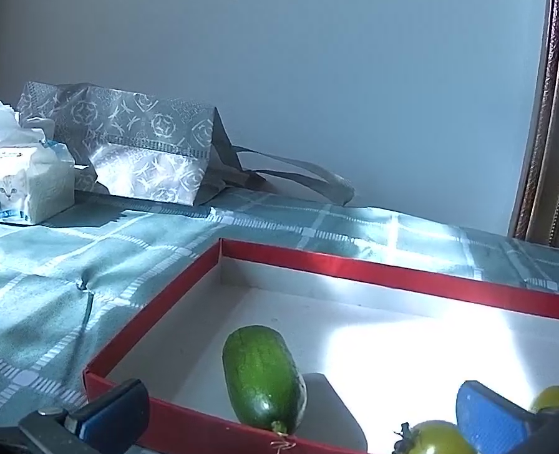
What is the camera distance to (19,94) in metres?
0.899

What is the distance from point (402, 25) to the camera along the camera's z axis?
68.7cm

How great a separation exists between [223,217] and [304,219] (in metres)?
0.096

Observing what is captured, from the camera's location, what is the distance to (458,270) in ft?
1.455

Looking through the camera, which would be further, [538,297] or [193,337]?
[538,297]

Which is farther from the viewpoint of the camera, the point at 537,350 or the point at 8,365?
the point at 537,350

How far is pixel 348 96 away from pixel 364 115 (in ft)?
0.133

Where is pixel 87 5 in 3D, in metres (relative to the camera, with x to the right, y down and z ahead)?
(-0.394, -0.461, 0.821)

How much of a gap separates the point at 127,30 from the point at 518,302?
2.685 feet

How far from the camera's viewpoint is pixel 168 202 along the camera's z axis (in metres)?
0.511

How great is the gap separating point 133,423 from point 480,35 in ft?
2.397

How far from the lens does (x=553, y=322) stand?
0.306 metres

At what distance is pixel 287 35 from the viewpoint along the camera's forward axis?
748mm

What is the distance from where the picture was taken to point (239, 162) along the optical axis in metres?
0.625

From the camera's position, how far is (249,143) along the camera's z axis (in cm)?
80.6

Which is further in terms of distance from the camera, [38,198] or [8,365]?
[38,198]

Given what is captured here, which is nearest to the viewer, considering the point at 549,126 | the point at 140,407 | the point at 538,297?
the point at 140,407

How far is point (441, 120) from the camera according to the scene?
0.697m

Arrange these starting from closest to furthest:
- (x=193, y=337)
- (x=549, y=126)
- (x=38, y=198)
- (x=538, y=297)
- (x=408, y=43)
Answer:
1. (x=193, y=337)
2. (x=538, y=297)
3. (x=38, y=198)
4. (x=549, y=126)
5. (x=408, y=43)

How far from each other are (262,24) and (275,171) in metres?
0.311

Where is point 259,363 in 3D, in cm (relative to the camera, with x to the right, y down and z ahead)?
(-0.9, 5.6, 18.8)

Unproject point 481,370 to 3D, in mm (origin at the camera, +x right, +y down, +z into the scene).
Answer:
(126, 88, 262)

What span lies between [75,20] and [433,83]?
27.92 inches
